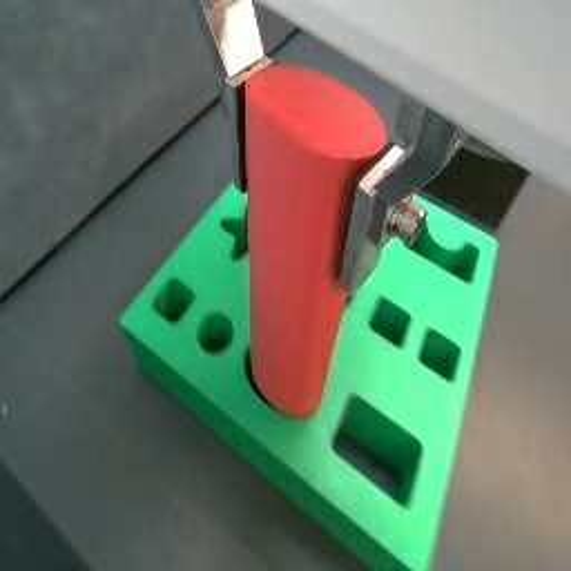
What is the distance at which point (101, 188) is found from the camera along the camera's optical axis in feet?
1.215

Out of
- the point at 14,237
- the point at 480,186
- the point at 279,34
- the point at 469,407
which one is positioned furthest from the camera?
the point at 279,34

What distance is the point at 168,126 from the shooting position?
1.394 feet

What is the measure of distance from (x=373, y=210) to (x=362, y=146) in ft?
0.060

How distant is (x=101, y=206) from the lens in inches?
14.72

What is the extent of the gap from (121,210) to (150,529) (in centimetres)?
24.4

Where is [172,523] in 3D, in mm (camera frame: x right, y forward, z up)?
(-72, 237, -120)

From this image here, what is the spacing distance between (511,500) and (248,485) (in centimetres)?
19.3

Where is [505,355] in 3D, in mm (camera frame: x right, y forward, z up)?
(204, 311, -46)

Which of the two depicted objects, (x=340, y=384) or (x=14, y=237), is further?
(x=14, y=237)

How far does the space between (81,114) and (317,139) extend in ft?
1.103

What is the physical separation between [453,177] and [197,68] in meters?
0.332

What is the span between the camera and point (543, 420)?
284 mm

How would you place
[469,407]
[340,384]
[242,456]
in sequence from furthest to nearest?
[469,407]
[242,456]
[340,384]

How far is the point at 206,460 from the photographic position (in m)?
0.257

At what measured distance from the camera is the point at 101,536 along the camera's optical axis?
0.231 metres

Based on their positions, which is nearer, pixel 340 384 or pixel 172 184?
pixel 340 384

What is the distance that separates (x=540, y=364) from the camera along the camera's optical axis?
12.15 inches

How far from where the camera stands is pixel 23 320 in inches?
11.96

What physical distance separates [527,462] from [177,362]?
0.887 feet

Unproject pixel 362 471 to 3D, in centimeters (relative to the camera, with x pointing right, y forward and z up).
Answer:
(6.2, 25.8, -10.2)

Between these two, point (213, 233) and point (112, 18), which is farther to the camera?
point (112, 18)

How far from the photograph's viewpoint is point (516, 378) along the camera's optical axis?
0.987ft
